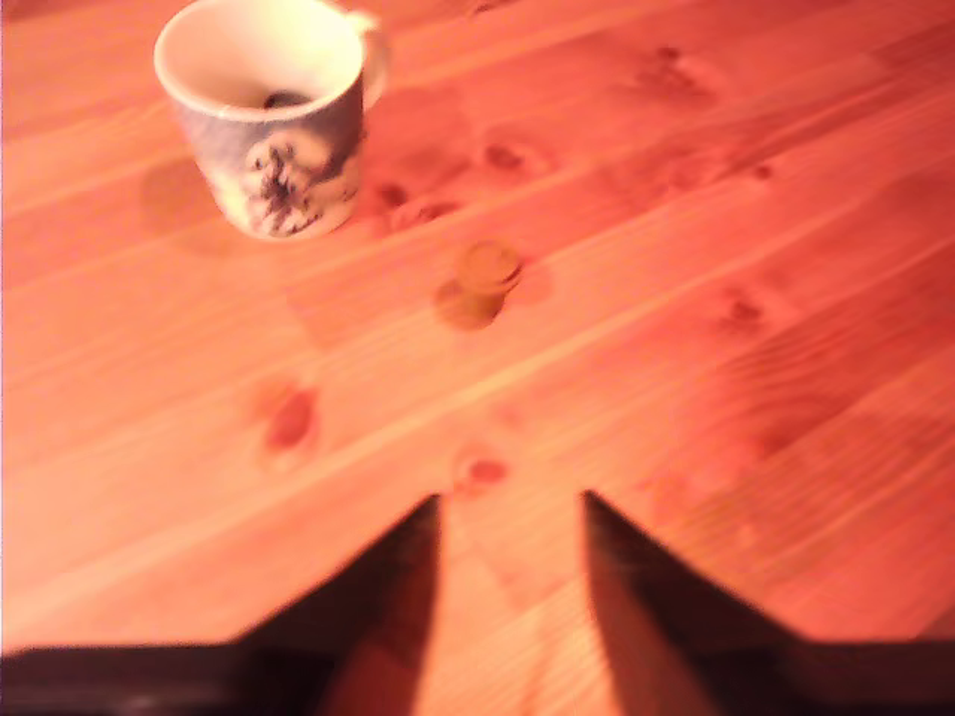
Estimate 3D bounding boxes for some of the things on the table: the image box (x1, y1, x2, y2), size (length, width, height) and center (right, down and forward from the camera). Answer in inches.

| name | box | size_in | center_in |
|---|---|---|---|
| small wooden knob | [437, 240, 522, 330] | [1.4, 0.9, 1.3] | [0.0, -1.3, 12.2] |

